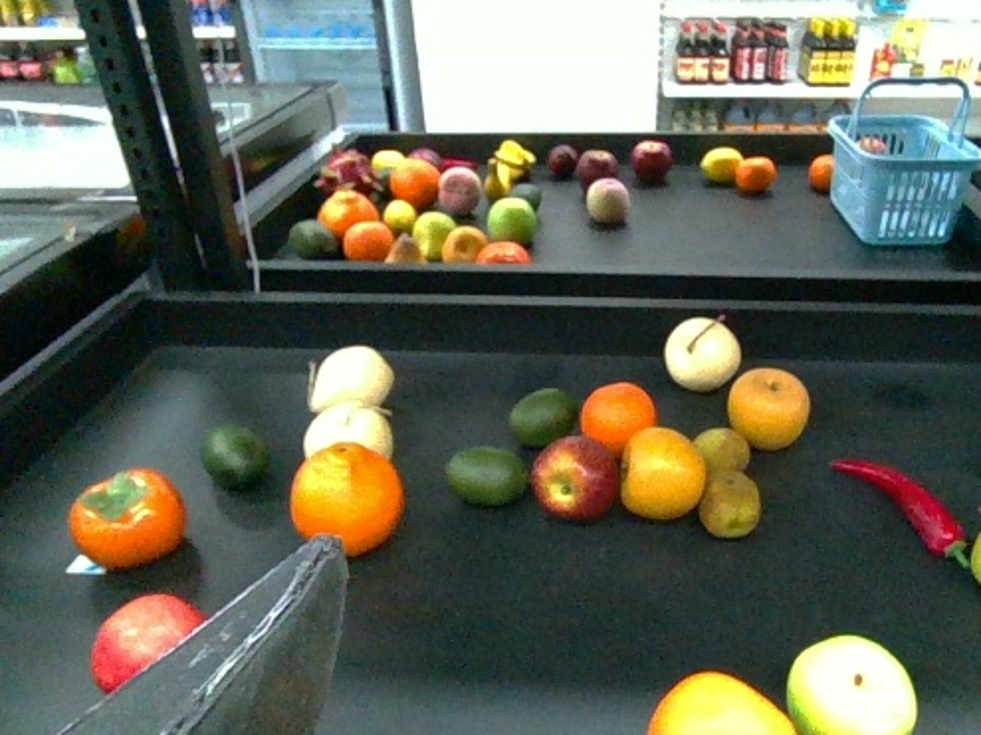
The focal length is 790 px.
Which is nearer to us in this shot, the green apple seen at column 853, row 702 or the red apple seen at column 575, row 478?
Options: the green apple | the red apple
the green apple

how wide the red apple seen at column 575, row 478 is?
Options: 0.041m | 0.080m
0.080m

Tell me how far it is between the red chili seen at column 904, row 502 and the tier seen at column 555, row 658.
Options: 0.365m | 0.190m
0.365m

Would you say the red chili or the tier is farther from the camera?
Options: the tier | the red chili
the red chili

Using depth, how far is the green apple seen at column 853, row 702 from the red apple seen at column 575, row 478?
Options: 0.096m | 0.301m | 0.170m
0.301m

